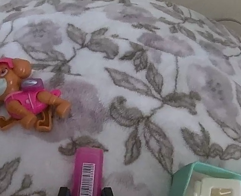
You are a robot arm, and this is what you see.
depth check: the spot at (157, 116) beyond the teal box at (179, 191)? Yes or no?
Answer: yes
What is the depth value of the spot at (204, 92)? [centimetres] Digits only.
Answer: 18.5
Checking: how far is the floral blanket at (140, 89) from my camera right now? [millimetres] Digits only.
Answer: 173
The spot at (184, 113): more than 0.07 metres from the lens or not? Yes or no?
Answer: yes
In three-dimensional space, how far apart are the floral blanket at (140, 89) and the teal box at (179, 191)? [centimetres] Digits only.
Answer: 9.8
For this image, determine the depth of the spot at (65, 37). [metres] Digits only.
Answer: 0.206
